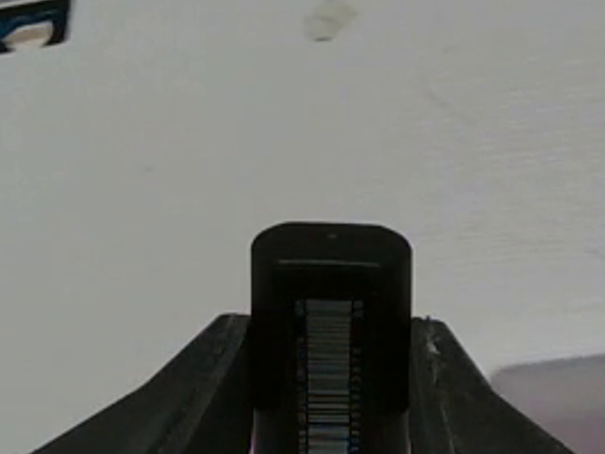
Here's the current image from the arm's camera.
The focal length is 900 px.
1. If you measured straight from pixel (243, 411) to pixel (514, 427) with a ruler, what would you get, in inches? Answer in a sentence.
The actual distance between pixel (243, 411) and pixel (514, 427) is close to 1.7 inches.
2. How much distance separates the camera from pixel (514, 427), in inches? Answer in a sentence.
From the viewpoint of this photo, pixel (514, 427) is 3.7 inches away.
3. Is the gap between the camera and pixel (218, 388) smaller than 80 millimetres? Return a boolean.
False
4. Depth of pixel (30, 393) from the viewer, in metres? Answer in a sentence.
Relative to the camera, pixel (30, 393) sits at a depth of 0.429 metres.
